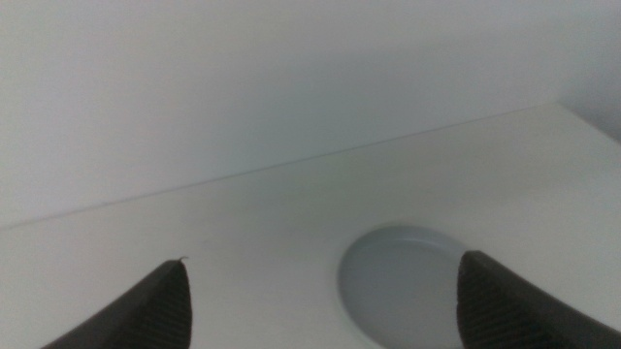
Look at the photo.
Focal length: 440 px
How far from the camera would you say the point at (x=226, y=201) is?
Answer:
The depth of the point at (x=226, y=201) is 25.2 inches.
What's the depth of the point at (x=581, y=291) in this frame?
Answer:
The scene depth at the point at (x=581, y=291) is 20.3 inches.
What's the distance to the point at (x=552, y=325) from the camera position?
Answer:
Looking through the camera, the point at (x=552, y=325) is about 3.1 inches away.
Estimate depth: the point at (x=164, y=193).
Answer:
From the viewpoint of this photo, the point at (x=164, y=193) is 25.8 inches away.
Estimate the camera's range to the point at (x=185, y=238).
Answer:
The z-distance from the camera to the point at (x=185, y=238) is 23.1 inches.
Let me know the depth of the point at (x=109, y=98).
Answer:
The camera sees the point at (x=109, y=98) at a depth of 21.2 inches.
